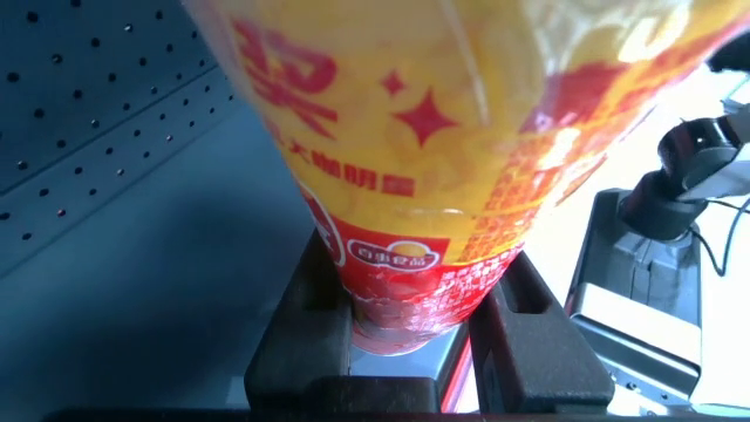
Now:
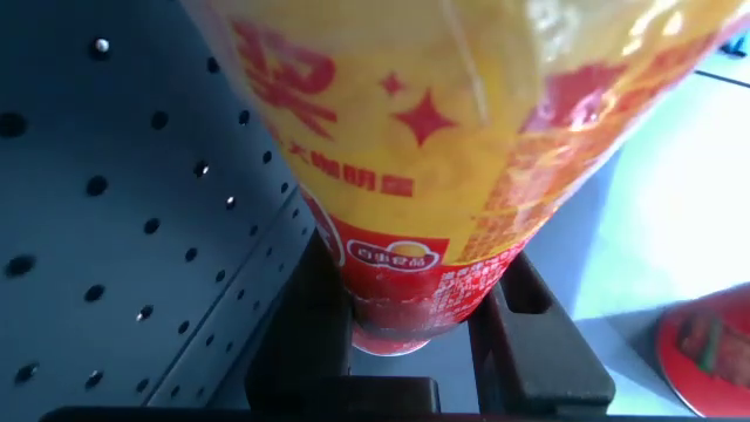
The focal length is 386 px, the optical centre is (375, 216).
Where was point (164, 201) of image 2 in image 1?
[69, 54]
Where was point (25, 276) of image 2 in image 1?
out of view
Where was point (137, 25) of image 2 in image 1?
out of view
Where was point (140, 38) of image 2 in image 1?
out of view
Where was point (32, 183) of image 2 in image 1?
out of view
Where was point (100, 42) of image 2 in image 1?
out of view
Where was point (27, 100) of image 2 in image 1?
out of view
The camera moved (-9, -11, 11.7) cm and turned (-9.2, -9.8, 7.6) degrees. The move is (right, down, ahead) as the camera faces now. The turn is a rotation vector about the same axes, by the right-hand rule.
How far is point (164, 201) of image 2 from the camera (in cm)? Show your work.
Same point in image 1: (69, 54)
Lens distortion: small
With the camera's turn undone = (69, 54) rotated by (9.2, 9.8, -7.6) degrees = (127, 37)
Parallax in y = 37 - 201 = -164 px
Pixels from centre = 37 - 216 = -179 px
Depth = (focal length * move down - pixels from centre * move ahead) / parallax = (386 * (-11) - (-179) * 11.7) / (-164) = (-4246 - (-2094.3)) / (-164) = -2151.7 / (-164) = 13.1 cm
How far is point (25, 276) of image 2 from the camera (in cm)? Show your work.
Same point in image 1: out of view, so can't triangulate
Depth: about 9.9 cm
